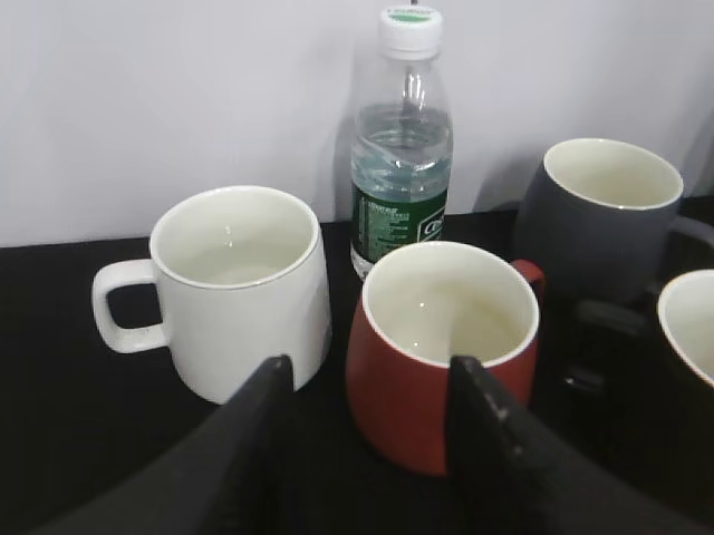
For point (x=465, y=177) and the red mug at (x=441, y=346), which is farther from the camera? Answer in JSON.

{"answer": "point (x=465, y=177)"}

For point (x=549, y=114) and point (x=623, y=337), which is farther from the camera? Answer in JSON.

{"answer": "point (x=549, y=114)"}

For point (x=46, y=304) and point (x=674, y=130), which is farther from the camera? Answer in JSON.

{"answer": "point (x=674, y=130)"}

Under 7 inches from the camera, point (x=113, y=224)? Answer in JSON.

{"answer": false}

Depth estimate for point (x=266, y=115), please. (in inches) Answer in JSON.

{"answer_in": 13.4}

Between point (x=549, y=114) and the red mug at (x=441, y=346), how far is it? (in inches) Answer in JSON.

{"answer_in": 7.5}

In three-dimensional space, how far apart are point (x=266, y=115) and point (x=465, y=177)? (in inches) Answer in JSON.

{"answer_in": 5.7}

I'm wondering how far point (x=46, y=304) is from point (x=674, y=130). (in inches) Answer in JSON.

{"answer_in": 17.1}

